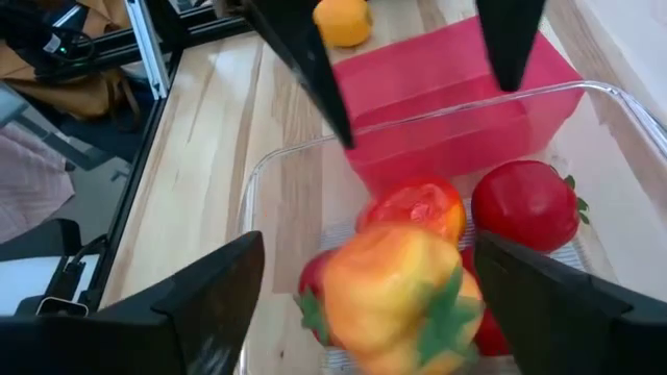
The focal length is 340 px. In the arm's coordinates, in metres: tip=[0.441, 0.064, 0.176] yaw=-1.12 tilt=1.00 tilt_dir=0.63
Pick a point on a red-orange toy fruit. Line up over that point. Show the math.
Red-orange toy fruit: at (391, 286)
Going straight down, the gripper lands at: (390, 296)
Offset right in the image ≈ 0.001 m
Offset up in the image ≈ 0.004 m
Image right, in the arm's axes = (cos(yaw), sin(yaw)) = (cos(-1.12), sin(-1.12)) = (0.436, -0.900)
Image up, in the arm's axes = (-sin(yaw), cos(yaw)) = (0.900, 0.436)
Move = offset right × image right + offset up × image up = 0.001 × (0.436, -0.900) + 0.004 × (0.900, 0.436) = (0.004, 0.001) m
Goal = tip + move = (0.441, 0.064) + (0.004, 0.001) = (0.445, 0.065) m
Distance to move = √(0.004² + 0.001²) = 0.004 m
Lined up before the move (within 0.02 m)? 0.004 < 0.02, so yes
